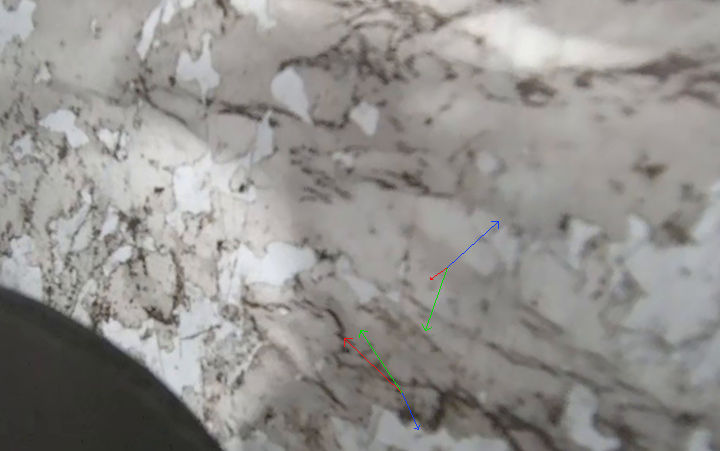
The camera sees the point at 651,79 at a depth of 89 mm.
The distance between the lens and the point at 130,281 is 110 mm.
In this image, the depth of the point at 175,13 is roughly 107 mm.
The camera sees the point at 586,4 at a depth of 90 mm.
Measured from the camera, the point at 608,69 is 90 mm away.
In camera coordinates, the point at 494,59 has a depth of 93 mm.
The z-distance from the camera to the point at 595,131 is 90 mm.
